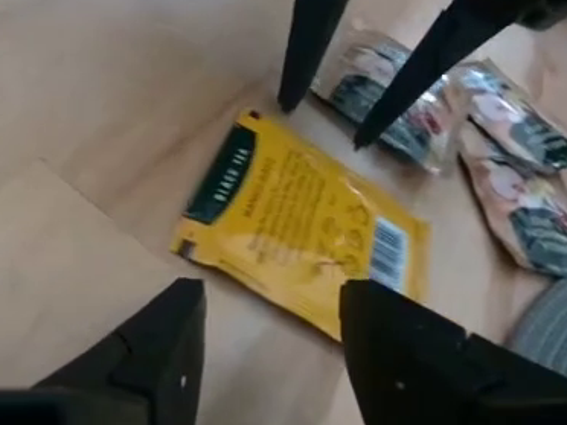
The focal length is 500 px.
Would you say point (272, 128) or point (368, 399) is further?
point (272, 128)

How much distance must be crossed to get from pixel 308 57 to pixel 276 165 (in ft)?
0.129

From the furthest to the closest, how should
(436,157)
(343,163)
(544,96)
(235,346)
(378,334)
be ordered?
(544,96) > (436,157) > (343,163) > (235,346) > (378,334)

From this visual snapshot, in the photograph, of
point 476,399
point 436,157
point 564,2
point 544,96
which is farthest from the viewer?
point 544,96

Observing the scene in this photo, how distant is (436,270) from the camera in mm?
171

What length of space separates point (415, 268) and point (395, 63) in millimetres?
94

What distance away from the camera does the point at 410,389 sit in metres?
0.077

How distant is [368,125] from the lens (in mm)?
172

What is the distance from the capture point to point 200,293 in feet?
0.305

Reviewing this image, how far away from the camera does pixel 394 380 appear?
0.270 ft

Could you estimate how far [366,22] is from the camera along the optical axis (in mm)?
228

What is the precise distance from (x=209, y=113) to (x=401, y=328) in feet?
0.316

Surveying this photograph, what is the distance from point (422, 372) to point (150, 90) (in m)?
0.111

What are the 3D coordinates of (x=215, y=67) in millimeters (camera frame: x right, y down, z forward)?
(-23, -49, 165)

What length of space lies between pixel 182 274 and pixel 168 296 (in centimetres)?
3.0

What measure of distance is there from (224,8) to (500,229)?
13.3 cm

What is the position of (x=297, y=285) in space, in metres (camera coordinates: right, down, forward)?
(0.003, 0.019, 0.132)

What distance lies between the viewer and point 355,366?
9.8 cm

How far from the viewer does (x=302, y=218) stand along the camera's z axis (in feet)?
0.478

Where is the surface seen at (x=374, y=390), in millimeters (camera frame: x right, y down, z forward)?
(16, 32, 90)

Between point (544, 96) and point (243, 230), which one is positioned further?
point (544, 96)

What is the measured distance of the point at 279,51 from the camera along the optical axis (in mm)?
189

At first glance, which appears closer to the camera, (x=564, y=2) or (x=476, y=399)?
(x=476, y=399)
